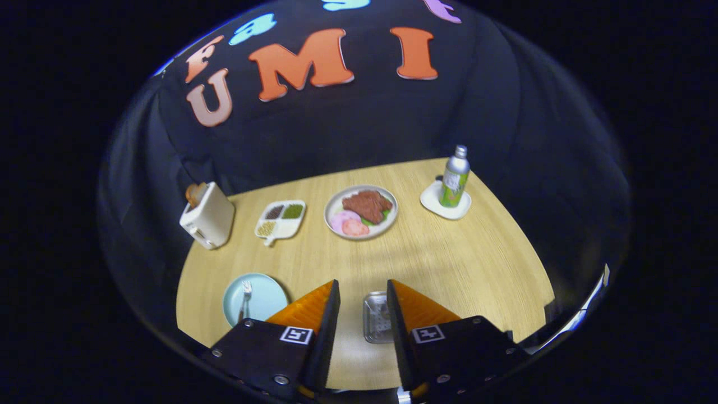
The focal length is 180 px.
### Given the spot at pixel (325, 237) and the spot at pixel (328, 316), return the one farther from the camera.
The spot at pixel (325, 237)

### From the spot at pixel (325, 237), how far is the small white coaster at (432, 199)?
32.6cm

### Could you work out the distance between the spot at pixel (346, 276) and the spot at pixel (220, 272)?
41.1cm

### Identify whichever of the spot at pixel (294, 150) and the small white coaster at (432, 199) lies farther from the camera.
The spot at pixel (294, 150)

